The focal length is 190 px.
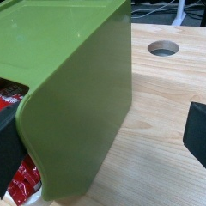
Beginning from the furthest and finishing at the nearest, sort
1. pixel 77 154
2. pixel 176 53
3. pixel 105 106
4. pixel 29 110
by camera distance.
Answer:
pixel 176 53 > pixel 105 106 > pixel 77 154 > pixel 29 110

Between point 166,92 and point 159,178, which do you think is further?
point 166,92

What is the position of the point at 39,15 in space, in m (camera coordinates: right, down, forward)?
(-0.054, -0.074, 0.155)

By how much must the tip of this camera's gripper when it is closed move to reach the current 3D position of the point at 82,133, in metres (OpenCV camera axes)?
(-0.015, 0.015, 0.017)

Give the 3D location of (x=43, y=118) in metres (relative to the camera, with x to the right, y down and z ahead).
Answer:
(-0.029, 0.007, 0.088)

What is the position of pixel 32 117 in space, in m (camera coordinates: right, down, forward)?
(-0.031, 0.006, 0.081)

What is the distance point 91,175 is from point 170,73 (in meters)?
0.186

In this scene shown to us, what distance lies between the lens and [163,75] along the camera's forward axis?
0.273 metres

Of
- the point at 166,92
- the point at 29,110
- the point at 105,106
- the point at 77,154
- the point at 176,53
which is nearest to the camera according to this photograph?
the point at 29,110

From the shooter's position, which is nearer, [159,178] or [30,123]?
[30,123]

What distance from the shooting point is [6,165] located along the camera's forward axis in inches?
2.53

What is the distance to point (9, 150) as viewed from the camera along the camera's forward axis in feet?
0.215

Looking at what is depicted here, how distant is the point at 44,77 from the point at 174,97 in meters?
0.196

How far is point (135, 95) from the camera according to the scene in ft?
0.822

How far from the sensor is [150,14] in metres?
1.918

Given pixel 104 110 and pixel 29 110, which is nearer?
pixel 29 110

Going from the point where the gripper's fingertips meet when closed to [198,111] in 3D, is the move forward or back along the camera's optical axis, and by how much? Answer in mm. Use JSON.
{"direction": "back", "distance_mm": 25}

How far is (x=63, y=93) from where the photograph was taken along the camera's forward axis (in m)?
0.098

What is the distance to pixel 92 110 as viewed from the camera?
0.447 feet

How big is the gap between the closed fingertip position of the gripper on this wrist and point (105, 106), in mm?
45

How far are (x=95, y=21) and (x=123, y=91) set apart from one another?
0.086 m

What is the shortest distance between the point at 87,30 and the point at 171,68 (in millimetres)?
202

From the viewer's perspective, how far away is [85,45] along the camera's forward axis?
106 millimetres

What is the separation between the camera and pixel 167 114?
8.77 inches

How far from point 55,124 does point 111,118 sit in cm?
8.7

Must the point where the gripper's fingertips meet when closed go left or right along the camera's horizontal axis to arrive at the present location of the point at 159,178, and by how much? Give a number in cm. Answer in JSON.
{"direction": "right", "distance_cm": 5.1}
